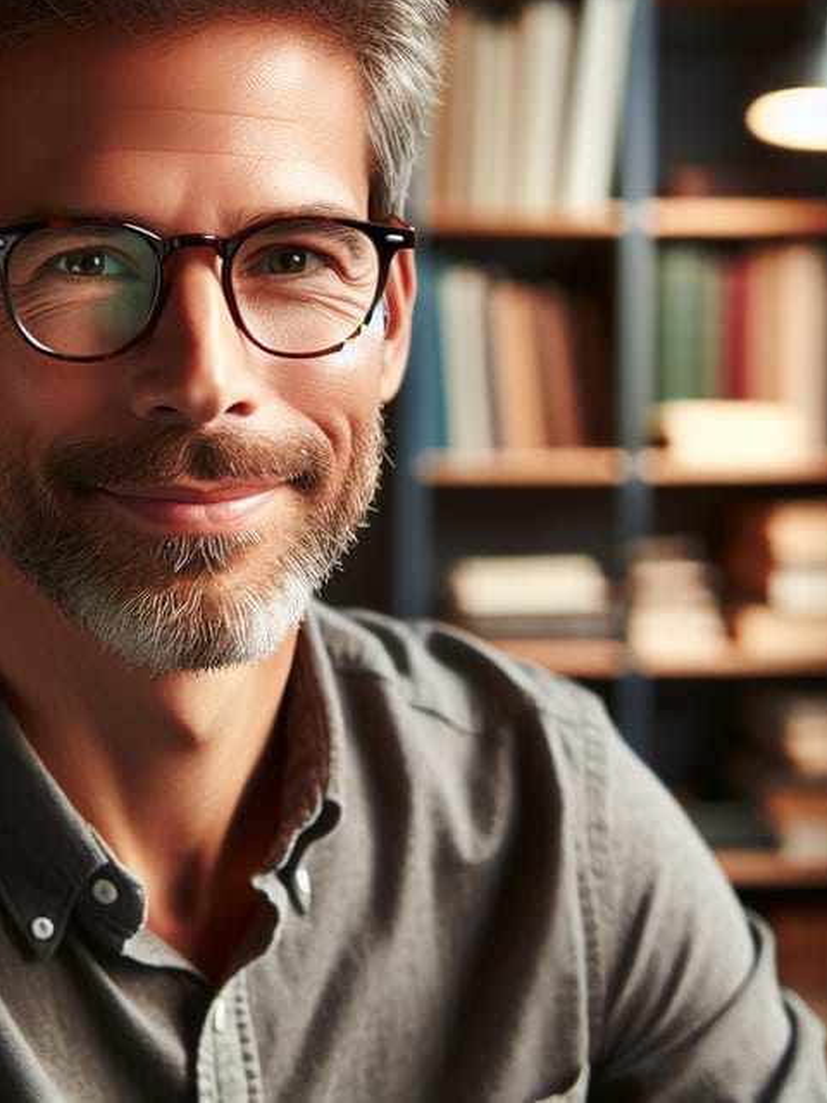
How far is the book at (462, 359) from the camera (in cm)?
287.7
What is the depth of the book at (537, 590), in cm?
285.4
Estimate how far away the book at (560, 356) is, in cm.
292.0
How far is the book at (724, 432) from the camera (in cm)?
284.8
